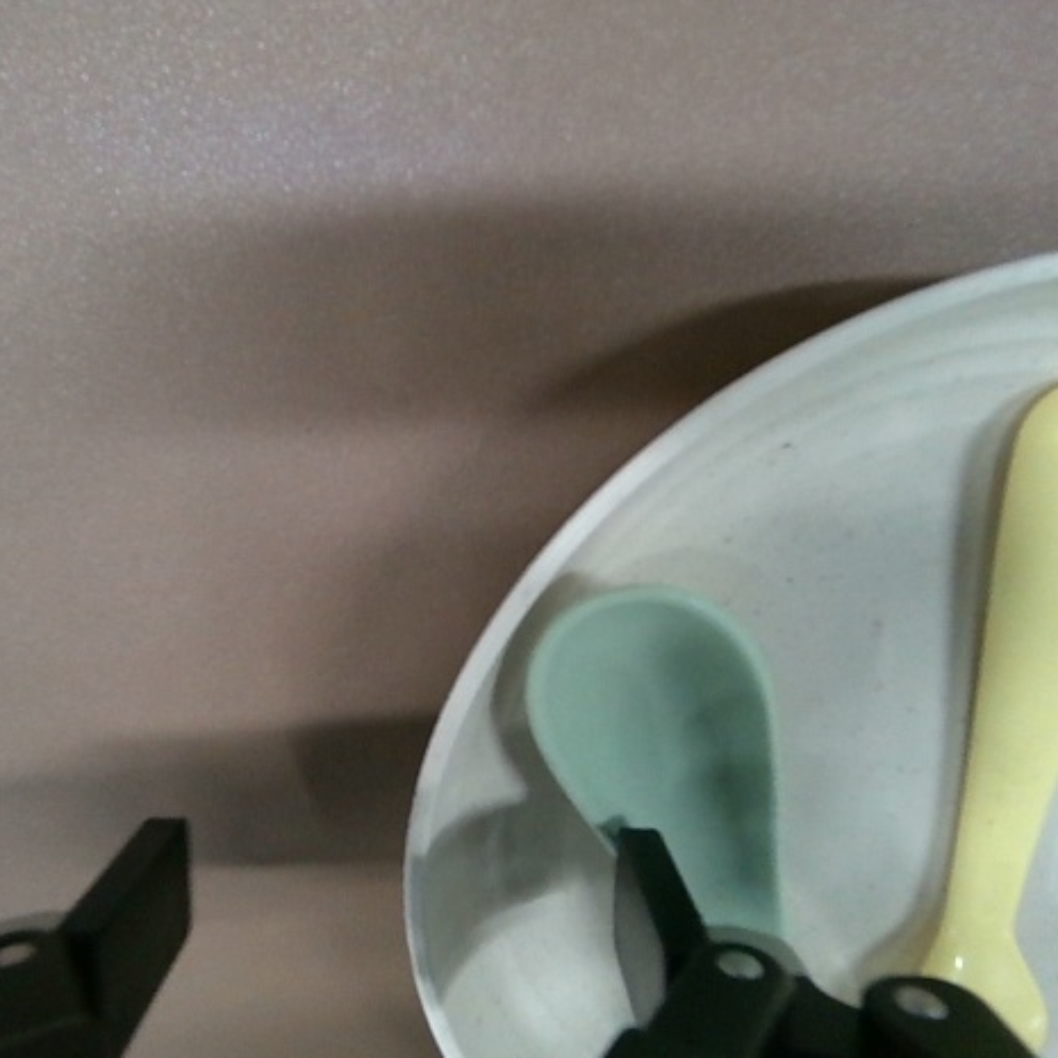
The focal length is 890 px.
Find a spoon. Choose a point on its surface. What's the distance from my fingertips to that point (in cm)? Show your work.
Where the fingertips would meet: pixel (400, 889), depth ≈ 16.4 cm
Spoon: pixel (665, 729), depth ≈ 14.7 cm
Ahead = object depth − fingertip depth = 14.7 − 16.4 = -1.7 cm
Right of the fingertips ≈ 4.5 cm
Down from the fingertips ≈ -3.3 cm
Straight-line distance = √(ahead² + right² + down²) = √((-1.7)² + 4.5² + (-3.3)²) = 5.8 cm
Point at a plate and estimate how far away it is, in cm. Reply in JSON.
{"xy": [836, 524], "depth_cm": 13.8}
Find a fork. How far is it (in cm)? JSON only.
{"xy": [1052, 685], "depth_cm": 14.4}
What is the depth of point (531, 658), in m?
0.141
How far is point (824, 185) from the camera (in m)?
0.122
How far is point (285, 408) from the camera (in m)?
0.134
